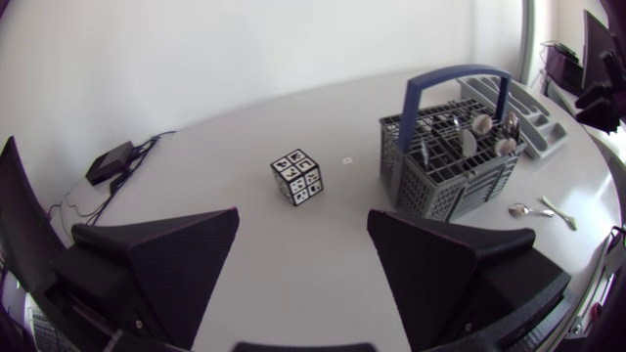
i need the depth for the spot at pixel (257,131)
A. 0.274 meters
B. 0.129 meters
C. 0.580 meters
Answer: C
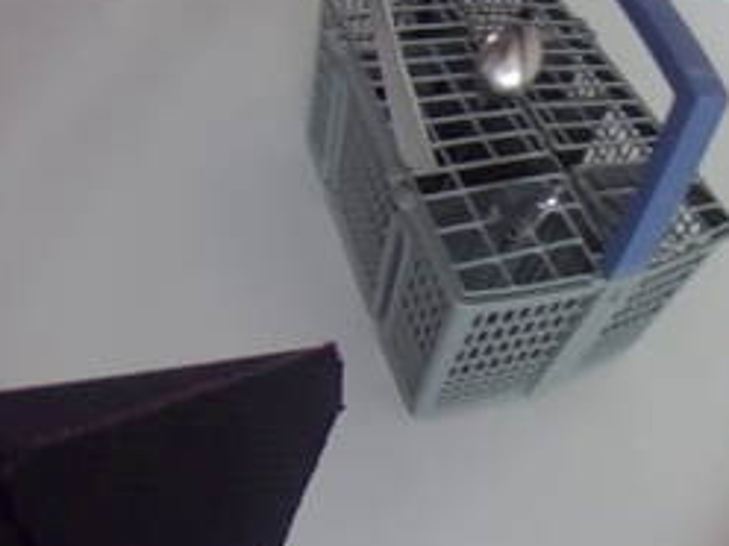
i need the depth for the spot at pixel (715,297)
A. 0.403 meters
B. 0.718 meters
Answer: A
